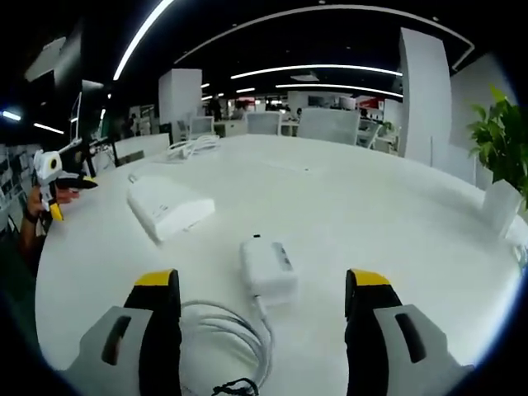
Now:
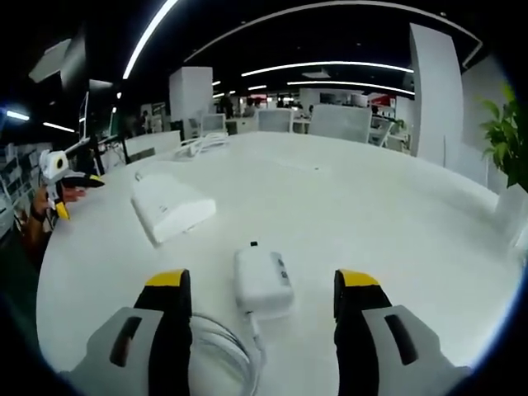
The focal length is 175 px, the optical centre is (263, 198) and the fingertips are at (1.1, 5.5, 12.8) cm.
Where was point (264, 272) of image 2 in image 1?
[269, 260]
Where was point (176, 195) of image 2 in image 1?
[174, 196]
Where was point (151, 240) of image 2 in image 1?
[152, 238]
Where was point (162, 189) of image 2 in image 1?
[160, 189]
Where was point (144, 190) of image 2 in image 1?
[140, 192]
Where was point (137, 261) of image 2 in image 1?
[137, 260]
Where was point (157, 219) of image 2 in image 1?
[158, 218]
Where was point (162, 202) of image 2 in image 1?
[161, 202]
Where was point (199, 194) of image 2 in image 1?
[195, 193]
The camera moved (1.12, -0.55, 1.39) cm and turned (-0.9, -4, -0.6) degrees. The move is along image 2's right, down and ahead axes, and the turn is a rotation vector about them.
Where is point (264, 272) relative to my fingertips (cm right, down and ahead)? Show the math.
Same point in image 1: (269, 260)
Lens distortion: small
Without the rotation = (269, 260) rotated by (0.9, 4, 0.6) degrees = (281, 257)
Disparity in x = 281 - 264 = 17 px
Pixels from centre = 281 - 263 = 18 px
Depth = (focal length * move right - pixels from centre * move ahead) / disparity = (175 * 1.12 - 18 * 1.39) / 17 = (196 - 25.02) / 17 = 170.98 / 17 = 10.1 cm
Right of the camera: about 0.1 cm
Down from the camera: about 4.6 cm
From the fingertips = (right, down, depth) - fingertips = (0.1, 4.6, 10.1) - (1.1, 5.5, 12.8) = (-1.0, -0.9, -2.7) cm
Is that point where the fingertips would close? maybe
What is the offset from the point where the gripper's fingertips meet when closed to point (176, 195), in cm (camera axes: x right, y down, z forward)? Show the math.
Same point in image 1: (174, 196)
Lens distortion: small
Without the rotation = (174, 196) rotated by (0.9, 4, 0.6) degrees = (189, 193)
Disparity in x = 189 - 176 = 13 px
Pixels from centre = 189 - 263 = -74 px
Depth = (focal length * move right - pixels from centre * move ahead) / disparity = (175 * 1.12 - (-74) * 1.39) / 13 = (196 - (-102.86)) / 13 = 298.86 / 13 = 23.0 cm
Right of the camera: about -12.4 cm
Down from the camera: about -0.3 cm
From the fingertips = (right, down, depth) - fingertips = (-12.4, -0.3, 23.0) - (1.1, 5.5, 12.8) = (-13.5, -5.8, 10.2) cm
Is that point where the fingertips would close? no
